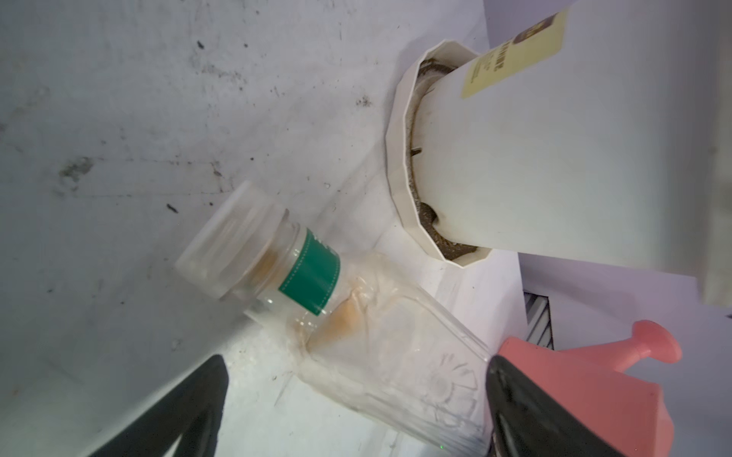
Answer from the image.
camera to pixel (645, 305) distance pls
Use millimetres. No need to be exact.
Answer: roughly 310 mm
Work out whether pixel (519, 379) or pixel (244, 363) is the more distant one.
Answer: pixel (244, 363)
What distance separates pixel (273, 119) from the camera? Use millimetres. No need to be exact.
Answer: roughly 128 mm
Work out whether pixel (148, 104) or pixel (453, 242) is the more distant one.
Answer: pixel (453, 242)
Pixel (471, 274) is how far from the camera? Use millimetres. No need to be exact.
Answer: roughly 250 mm
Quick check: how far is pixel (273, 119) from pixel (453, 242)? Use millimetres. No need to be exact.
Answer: roughly 163 mm
